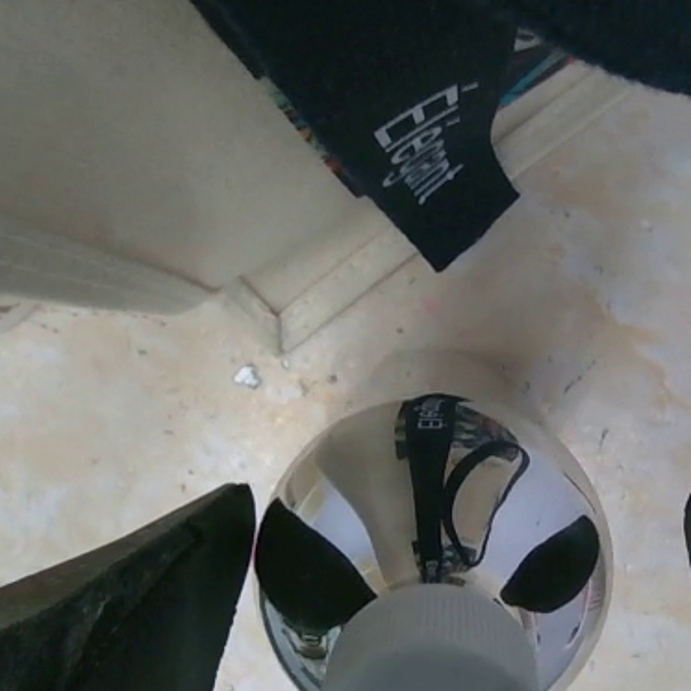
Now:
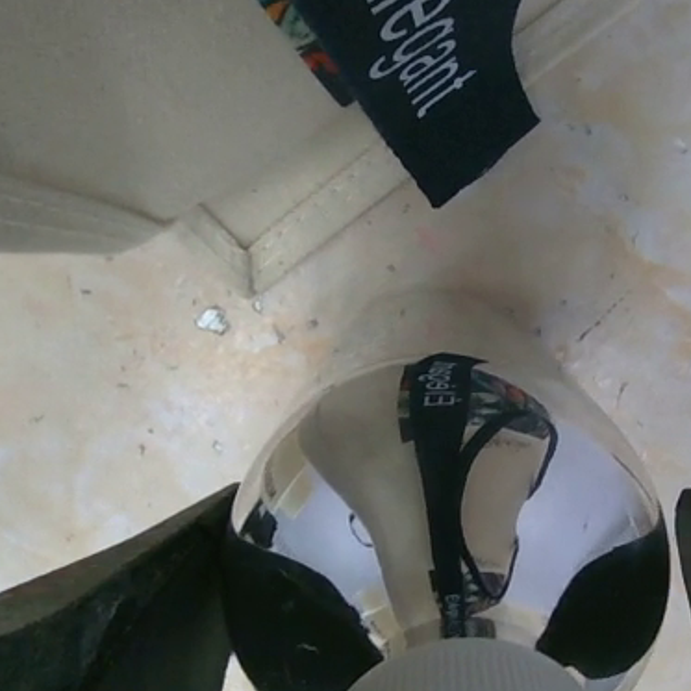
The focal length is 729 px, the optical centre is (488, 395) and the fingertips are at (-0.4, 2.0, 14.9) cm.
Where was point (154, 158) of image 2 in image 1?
[210, 237]
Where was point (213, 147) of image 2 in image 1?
[255, 229]
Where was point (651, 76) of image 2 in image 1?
[619, 169]
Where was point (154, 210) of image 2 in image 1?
[206, 280]
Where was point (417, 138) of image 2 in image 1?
[418, 217]
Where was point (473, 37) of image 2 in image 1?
[455, 144]
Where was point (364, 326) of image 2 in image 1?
[375, 381]
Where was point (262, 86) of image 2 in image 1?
[293, 182]
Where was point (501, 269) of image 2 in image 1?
[493, 332]
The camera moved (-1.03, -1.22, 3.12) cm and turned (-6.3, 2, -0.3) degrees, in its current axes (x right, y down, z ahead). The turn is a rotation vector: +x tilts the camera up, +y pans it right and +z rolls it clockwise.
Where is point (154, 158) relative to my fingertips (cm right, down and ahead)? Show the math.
Match in image 1: (210, 237)
Lens distortion: small
Without the rotation = (210, 237) rotated by (6.3, -2, 0.3) degrees = (172, 146)
Disparity in x = 172 - 154 = 18 px
Pixels from centre = 172 - 488 = -316 px
Depth = (focal length · move right - pixels from centre · move ahead) / disparity = (729 · (-1.03) - (-316) · 3.12) / 18 = (-750.87 - (-985.92)) / 18 = 235.05 / 18 = 13.1 cm
Right of the camera = (x - centre x) · depth / focal length = (154 - 488) · 13.1 / 729 = -6.0 cm
Down from the camera = (y - centre y) · depth / focal length = (158 - 395) · 13.1 / 729 = -4.3 cm
Offset = (right, down, depth) - fingertips = (-6.0, -4.3, 13.1) - (-0.4, 2.0, 14.9) = (-5.6, -6.3, -1.8) cm
Between the fingers? no
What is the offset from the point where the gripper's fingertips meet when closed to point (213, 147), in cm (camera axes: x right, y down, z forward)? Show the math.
Match in image 1: (255, 229)
Lens distortion: small
Without the rotation = (255, 229) rotated by (6.3, -2, 0.3) degrees = (220, 138)
Disparity in y = 138 - 147 = -9 px, too small to triangulate
Depth ≈ 14.2 cm
Right of the camera = (x - centre x) · depth / focal length = (213 - 488) · 14.2 / 729 = -5.4 cm
Down from the camera = (y - centre y) · depth / focal length = (147 - 395) · 14.2 / 729 = -4.8 cm
Offset = (right, down, depth) - fingertips = (-5.4, -4.8, 14.2) - (-0.4, 2.0, 14.9) = (-5.0, -6.8, -0.7) cm
Between the fingers? no
